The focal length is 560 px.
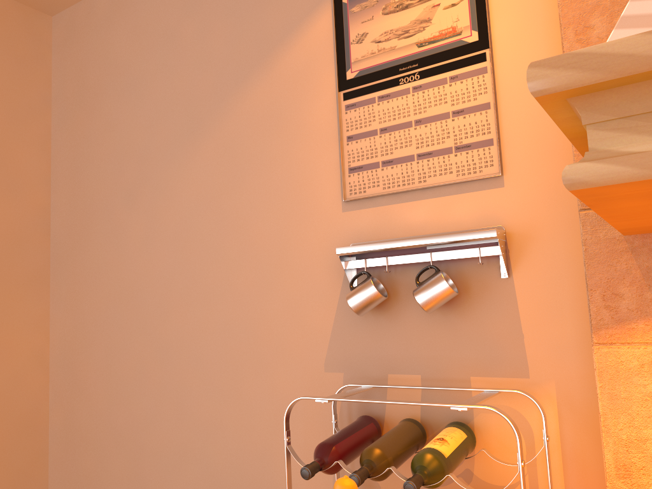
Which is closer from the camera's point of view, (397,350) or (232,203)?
(397,350)

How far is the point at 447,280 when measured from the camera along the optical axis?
1299 mm

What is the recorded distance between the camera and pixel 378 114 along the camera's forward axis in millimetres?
1459

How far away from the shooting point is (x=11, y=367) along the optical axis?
80.9 inches

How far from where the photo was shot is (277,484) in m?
1.55

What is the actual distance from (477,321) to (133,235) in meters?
1.24

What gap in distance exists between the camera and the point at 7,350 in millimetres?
2052

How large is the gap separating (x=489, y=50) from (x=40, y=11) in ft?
6.22

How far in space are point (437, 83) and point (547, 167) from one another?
34 cm

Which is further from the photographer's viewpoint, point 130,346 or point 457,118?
point 130,346

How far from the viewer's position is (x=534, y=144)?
1.24 m

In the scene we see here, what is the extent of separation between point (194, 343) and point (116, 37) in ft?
3.87

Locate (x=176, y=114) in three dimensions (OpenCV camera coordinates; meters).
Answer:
(-0.50, -0.43, 1.88)

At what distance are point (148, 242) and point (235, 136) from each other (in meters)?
0.50

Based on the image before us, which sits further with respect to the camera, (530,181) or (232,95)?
(232,95)

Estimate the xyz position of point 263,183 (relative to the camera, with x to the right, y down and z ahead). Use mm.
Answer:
(-184, -180, 1658)

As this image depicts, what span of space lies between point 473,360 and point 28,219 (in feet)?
5.77

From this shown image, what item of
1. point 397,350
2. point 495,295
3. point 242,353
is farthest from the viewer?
point 242,353

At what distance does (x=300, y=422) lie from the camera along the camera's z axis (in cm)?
153

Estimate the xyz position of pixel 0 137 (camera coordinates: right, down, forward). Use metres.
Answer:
(-1.22, -0.40, 2.11)

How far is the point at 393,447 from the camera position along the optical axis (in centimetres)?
118

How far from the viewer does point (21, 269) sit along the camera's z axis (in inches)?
83.7

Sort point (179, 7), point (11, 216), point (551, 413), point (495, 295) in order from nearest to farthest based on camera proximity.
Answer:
point (551, 413)
point (495, 295)
point (179, 7)
point (11, 216)
